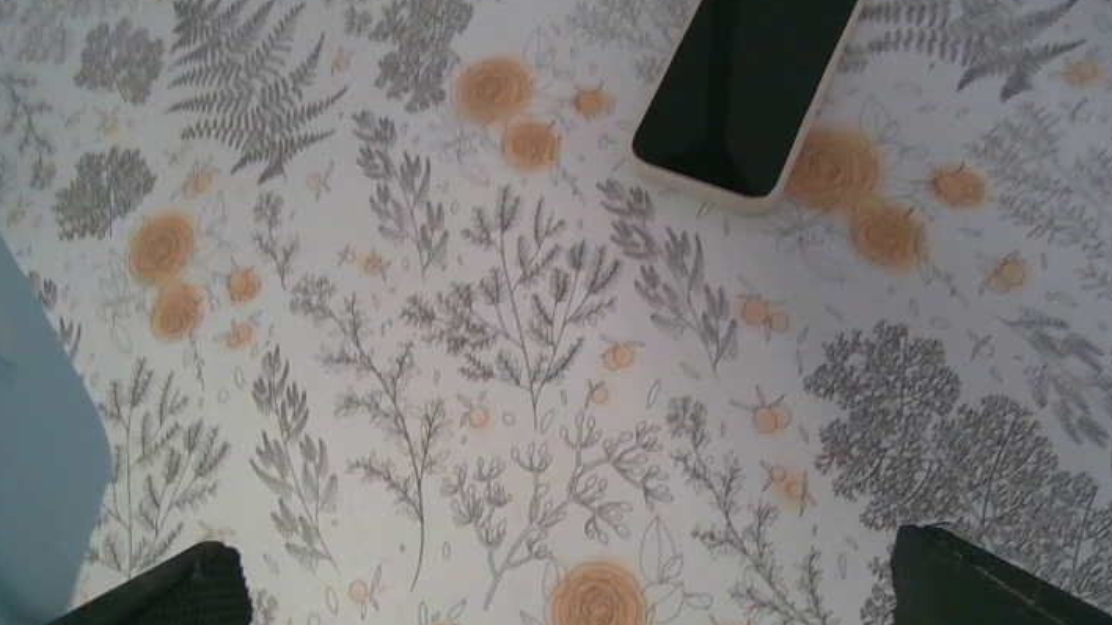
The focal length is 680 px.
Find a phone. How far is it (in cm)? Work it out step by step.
Pixel: (745, 80)
Edges: (682, 34), (822, 95)
Span in the image = sqrt((822 - 682)^2 + (95 - 34)^2) = 153 px
Actual span: about 7.4 cm
Depth = focal length * actual span / span in the image = 680 * 7.4 / 153 = 32.9 cm
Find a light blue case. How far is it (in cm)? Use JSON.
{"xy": [0, 446], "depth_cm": 8.3}
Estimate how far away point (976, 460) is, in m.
0.26
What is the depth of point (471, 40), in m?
0.37
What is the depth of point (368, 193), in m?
0.35
